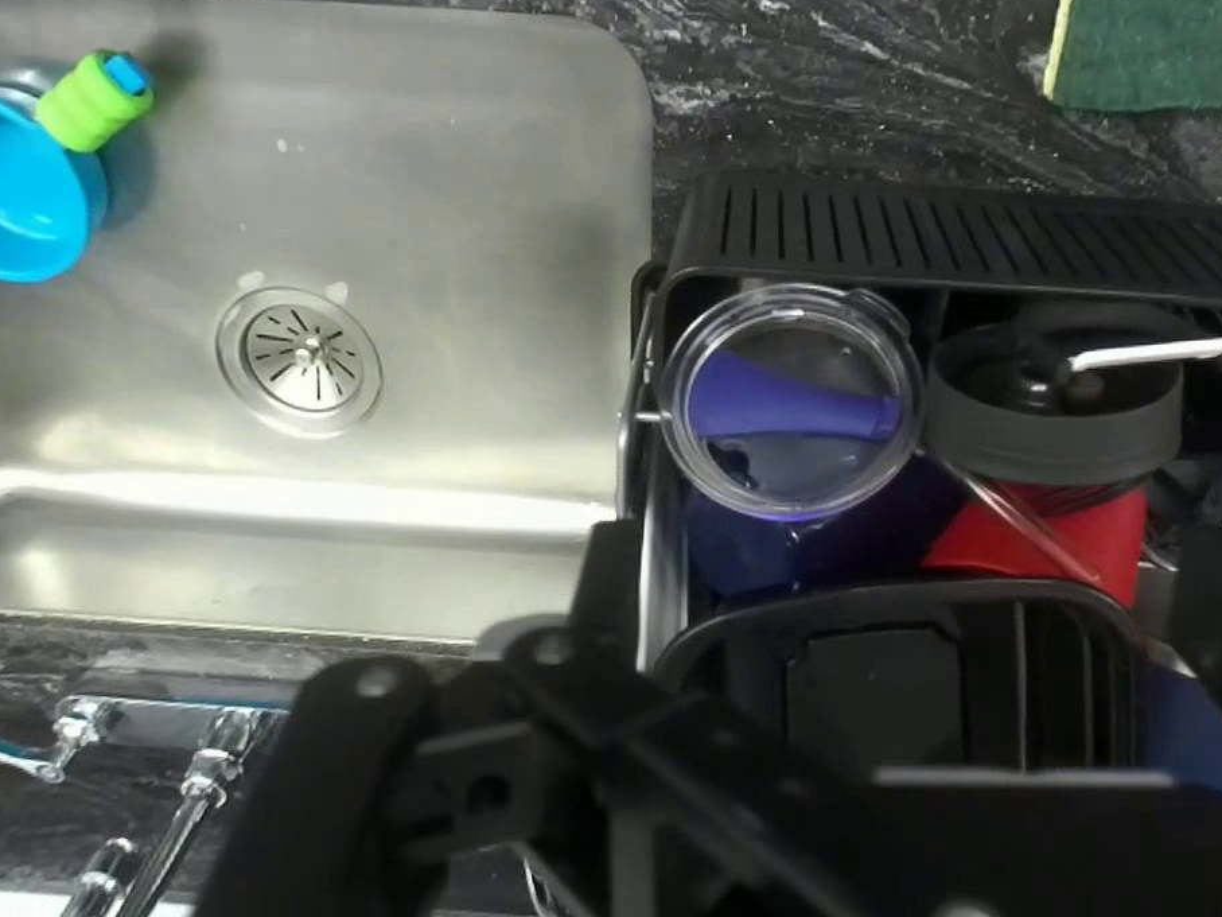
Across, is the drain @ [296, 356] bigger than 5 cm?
Yes
